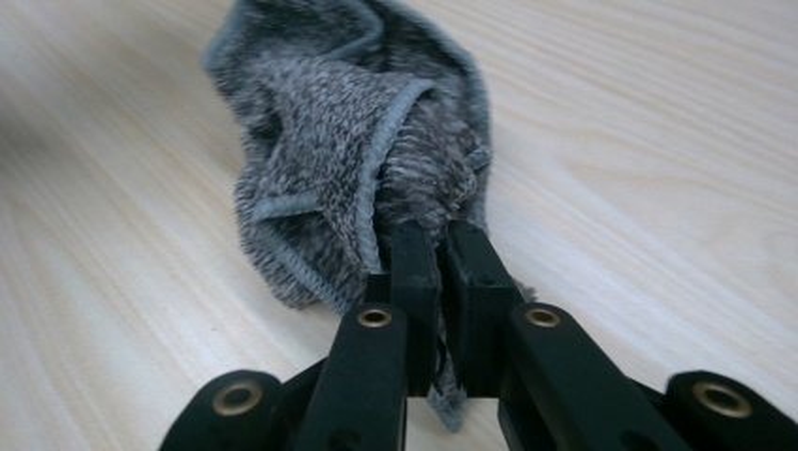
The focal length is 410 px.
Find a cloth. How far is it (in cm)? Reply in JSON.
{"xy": [349, 141], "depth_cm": 9.5}
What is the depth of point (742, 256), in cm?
15.2
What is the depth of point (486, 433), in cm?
12.0
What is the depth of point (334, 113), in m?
0.100
